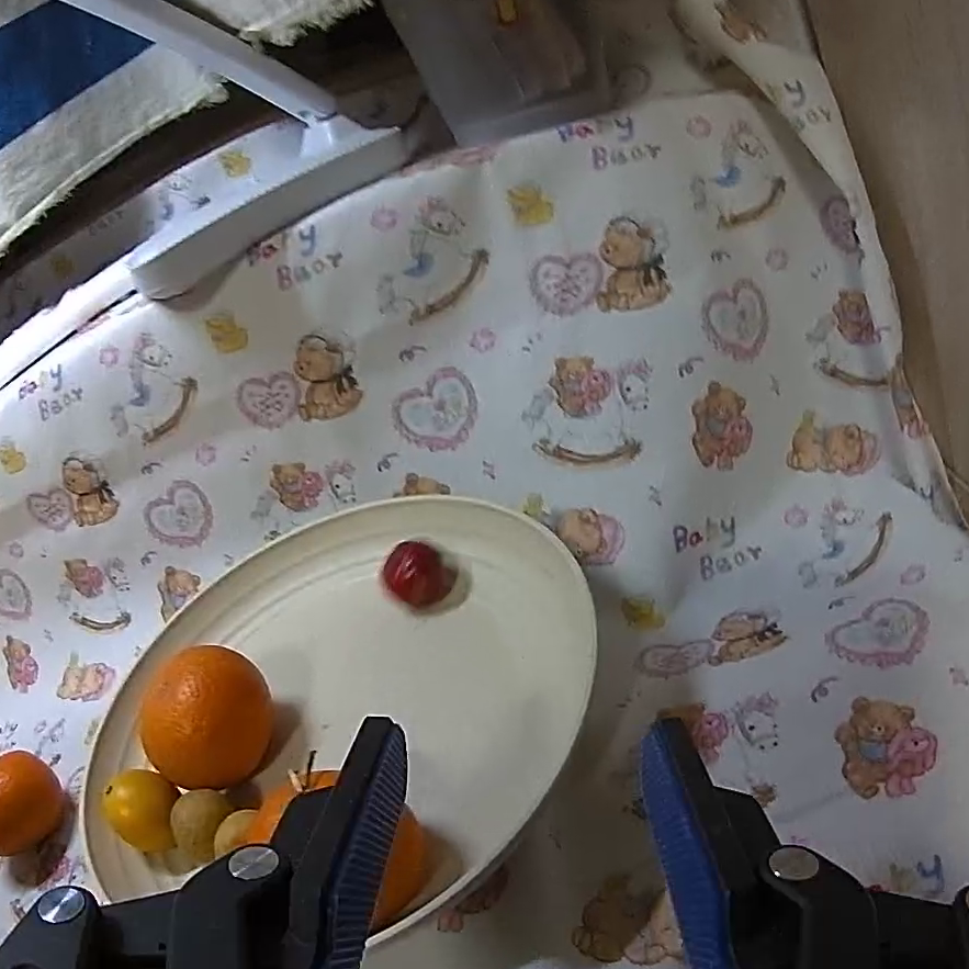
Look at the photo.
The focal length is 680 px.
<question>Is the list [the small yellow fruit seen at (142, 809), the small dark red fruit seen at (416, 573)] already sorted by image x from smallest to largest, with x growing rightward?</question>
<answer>Yes.</answer>
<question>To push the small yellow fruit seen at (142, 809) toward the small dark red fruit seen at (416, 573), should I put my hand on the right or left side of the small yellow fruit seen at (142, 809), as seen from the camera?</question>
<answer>Left.</answer>
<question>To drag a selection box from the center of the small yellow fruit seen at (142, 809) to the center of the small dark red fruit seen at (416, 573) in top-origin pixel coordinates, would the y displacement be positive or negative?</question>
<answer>Negative.</answer>
